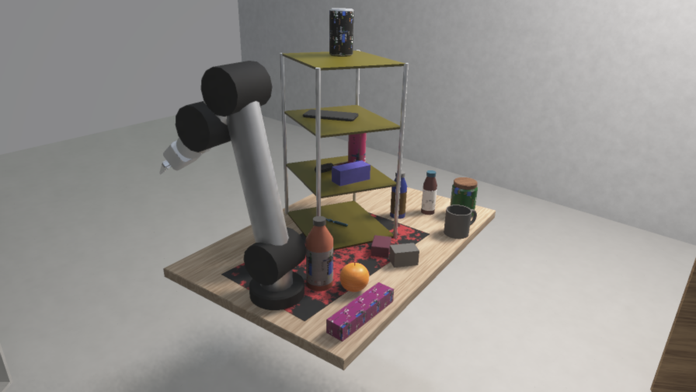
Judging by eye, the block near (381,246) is 1.33 m from the camera.
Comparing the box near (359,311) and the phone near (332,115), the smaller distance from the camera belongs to the box.
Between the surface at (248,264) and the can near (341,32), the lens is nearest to the surface at (248,264).
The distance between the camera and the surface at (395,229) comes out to 1.42 m.
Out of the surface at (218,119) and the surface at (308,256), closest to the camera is the surface at (218,119).
